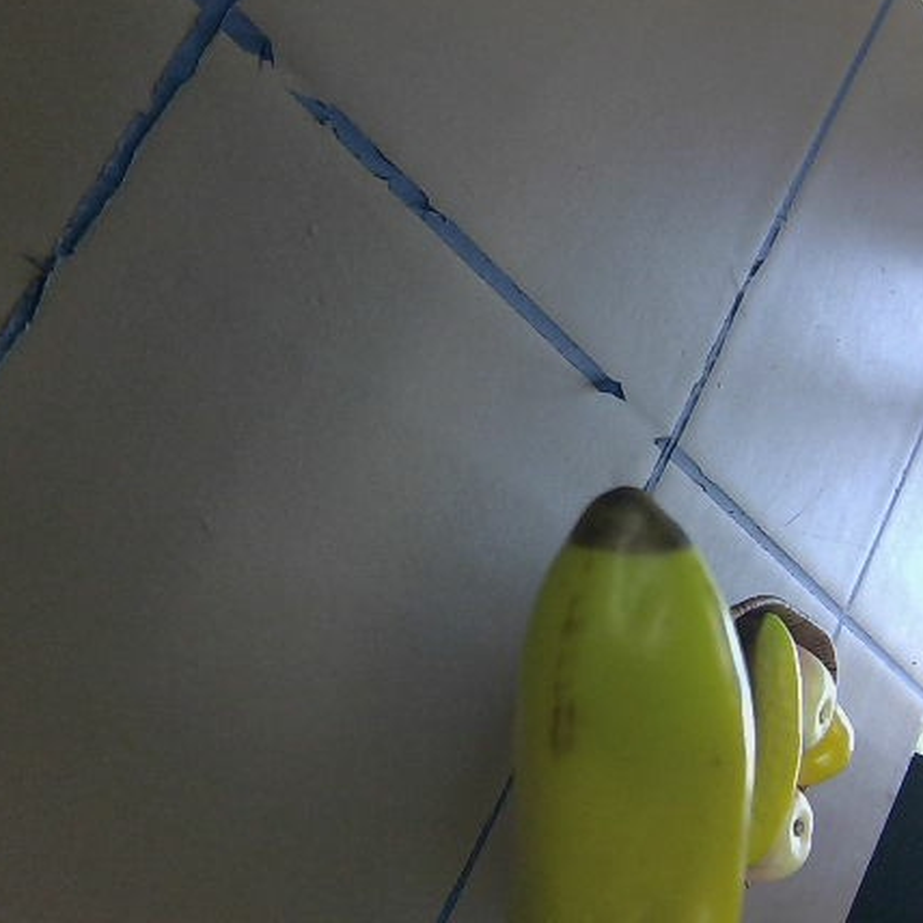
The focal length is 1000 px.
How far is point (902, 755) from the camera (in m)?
1.175
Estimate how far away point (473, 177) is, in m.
0.461
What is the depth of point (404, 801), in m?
0.532
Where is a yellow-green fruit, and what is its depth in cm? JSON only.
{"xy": [632, 712], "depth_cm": 13.0}
